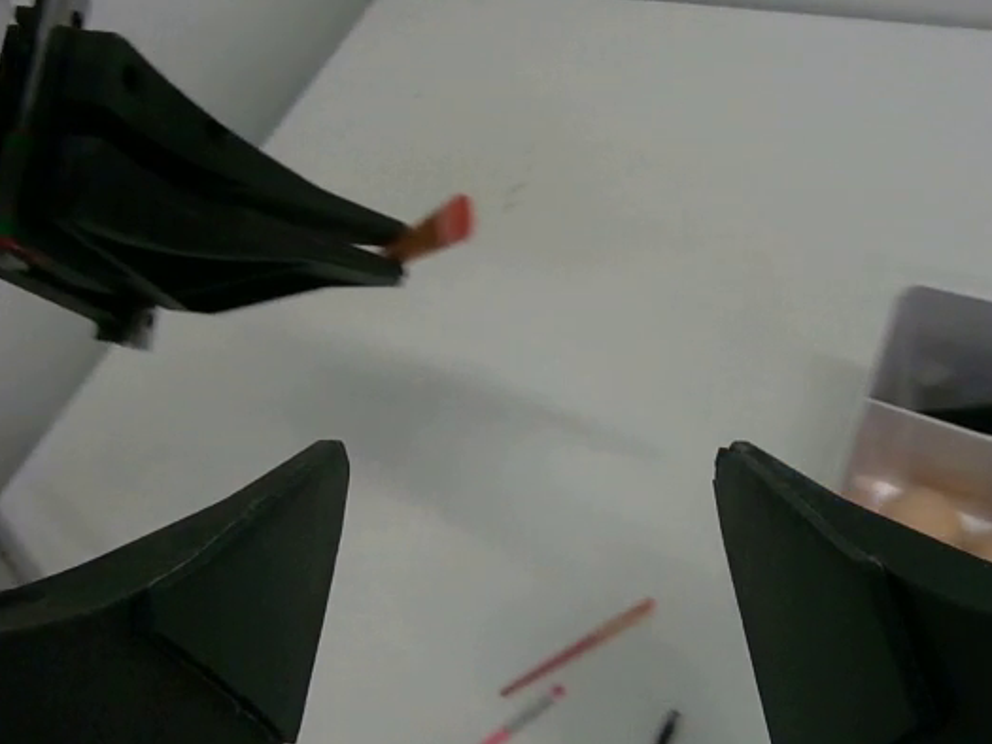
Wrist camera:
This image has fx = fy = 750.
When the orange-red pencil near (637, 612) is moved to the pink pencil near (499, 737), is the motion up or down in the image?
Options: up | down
down
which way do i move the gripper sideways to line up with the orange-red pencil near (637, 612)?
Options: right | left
right
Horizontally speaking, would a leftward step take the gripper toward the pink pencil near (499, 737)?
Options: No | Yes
Yes
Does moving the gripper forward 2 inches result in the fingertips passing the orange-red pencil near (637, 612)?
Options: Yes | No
No
